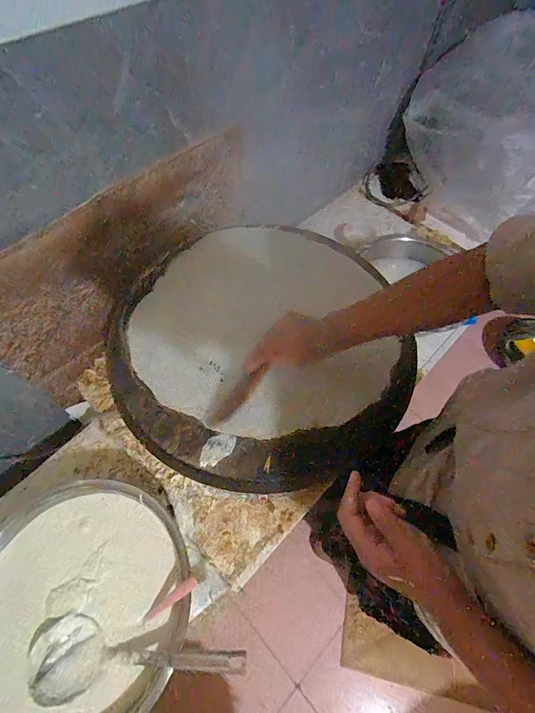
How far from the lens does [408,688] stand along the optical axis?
1.039 metres

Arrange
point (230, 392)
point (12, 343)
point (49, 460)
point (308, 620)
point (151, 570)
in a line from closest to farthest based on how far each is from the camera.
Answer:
point (230, 392), point (151, 570), point (12, 343), point (49, 460), point (308, 620)

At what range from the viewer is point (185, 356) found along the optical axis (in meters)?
0.575

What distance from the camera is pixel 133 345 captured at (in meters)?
0.579

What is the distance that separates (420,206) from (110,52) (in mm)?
1006

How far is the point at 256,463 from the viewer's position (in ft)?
1.648

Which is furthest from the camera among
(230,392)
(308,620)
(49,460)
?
(308,620)

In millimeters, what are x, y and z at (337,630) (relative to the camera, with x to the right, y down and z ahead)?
(236, 919, 1118)

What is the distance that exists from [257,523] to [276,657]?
69.6 centimetres

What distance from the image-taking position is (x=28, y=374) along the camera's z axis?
2.529 ft

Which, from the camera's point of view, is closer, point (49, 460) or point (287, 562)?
point (49, 460)

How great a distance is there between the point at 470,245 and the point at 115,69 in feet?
3.562

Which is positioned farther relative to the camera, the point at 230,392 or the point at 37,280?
the point at 37,280

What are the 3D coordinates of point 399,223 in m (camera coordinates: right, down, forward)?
(0.465, -0.469, 1.170)

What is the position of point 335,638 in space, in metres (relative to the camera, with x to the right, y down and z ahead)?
(0.226, 0.935, 1.106)

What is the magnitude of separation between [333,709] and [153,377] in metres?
1.210

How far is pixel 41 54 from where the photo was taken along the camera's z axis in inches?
17.89

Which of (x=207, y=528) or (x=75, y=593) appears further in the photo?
(x=207, y=528)

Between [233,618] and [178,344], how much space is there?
1.009 m

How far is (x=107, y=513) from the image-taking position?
0.643 meters

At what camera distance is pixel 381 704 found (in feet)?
3.363

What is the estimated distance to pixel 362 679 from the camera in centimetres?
105.8

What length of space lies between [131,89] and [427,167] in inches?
37.78
